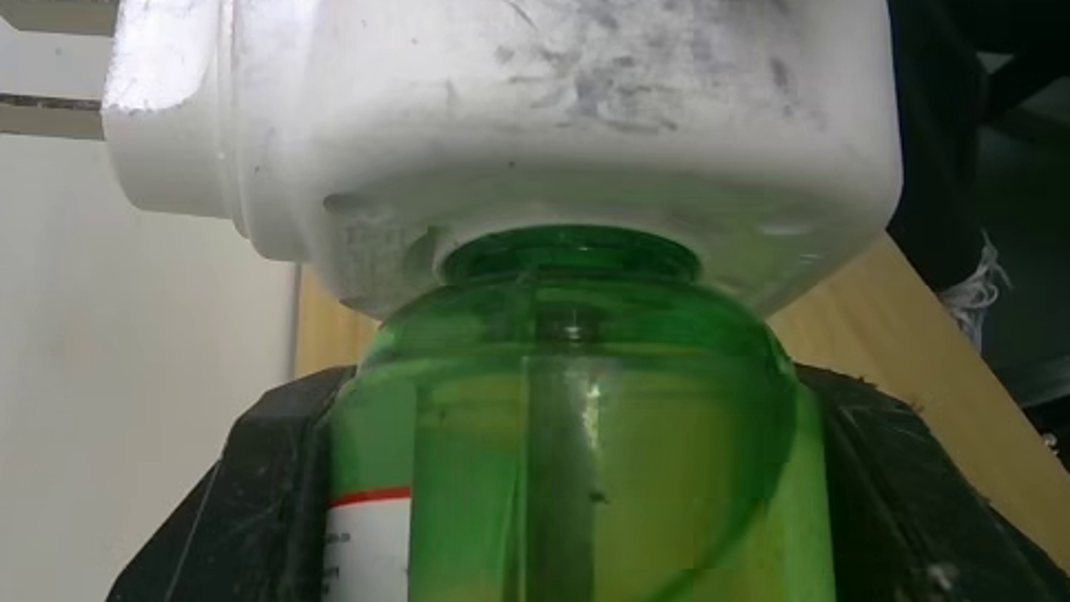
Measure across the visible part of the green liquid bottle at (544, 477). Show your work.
True size ≈ 3.9 cm
Opposite edges: (330, 469), (824, 488)
Apparent size = √((824 − 330)² + (488 − 469)²) = 494 px
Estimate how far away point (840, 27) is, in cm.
6.5
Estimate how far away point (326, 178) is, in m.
0.064
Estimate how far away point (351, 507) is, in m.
0.068
